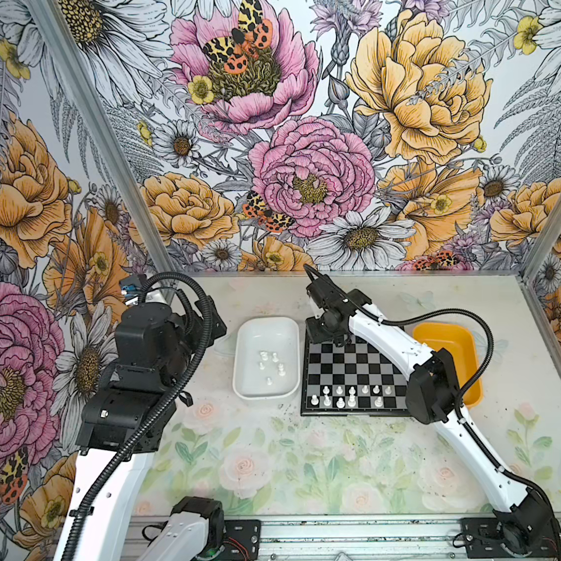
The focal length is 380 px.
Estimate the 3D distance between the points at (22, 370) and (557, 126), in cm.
127.8
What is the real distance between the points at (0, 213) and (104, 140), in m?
0.360
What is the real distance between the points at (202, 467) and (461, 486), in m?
0.578
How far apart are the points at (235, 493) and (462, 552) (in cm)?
47.8
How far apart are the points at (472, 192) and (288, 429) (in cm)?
81.3
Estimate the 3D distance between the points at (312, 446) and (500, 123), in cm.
90.3
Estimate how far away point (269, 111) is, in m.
0.901
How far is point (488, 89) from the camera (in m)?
0.869
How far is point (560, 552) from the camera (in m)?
0.737
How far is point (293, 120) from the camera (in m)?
0.917
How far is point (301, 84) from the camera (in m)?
0.860
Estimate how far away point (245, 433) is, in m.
0.892
